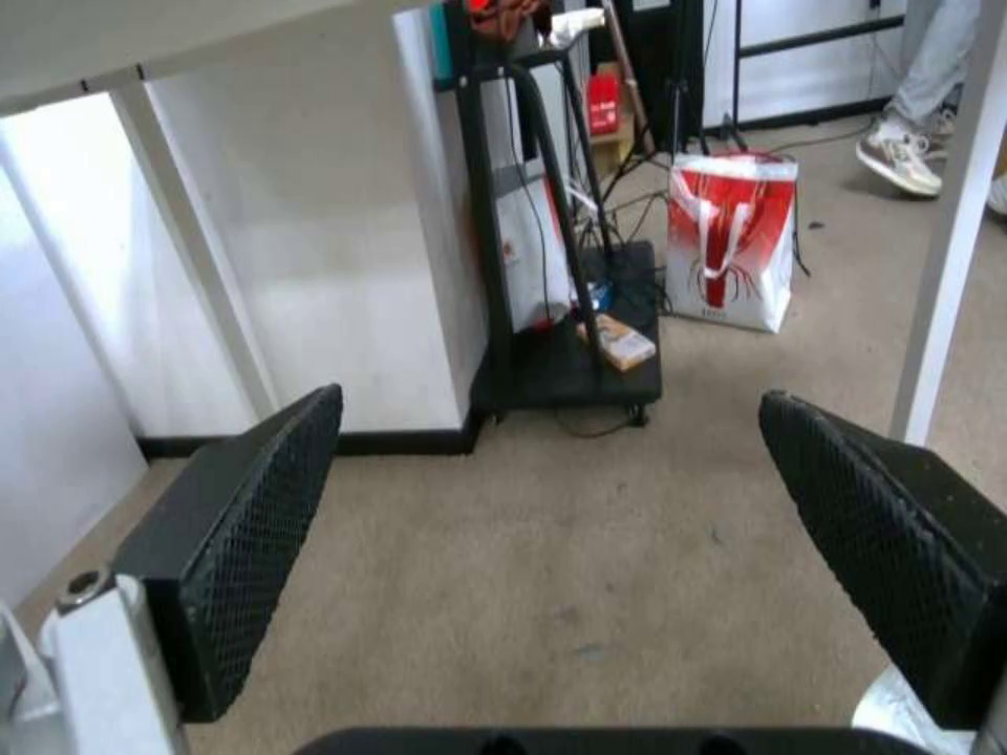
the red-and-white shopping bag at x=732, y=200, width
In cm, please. around 28.1 cm
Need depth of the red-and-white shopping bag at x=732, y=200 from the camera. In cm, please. around 116.1 cm
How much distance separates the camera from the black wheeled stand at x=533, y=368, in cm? around 114.4 cm
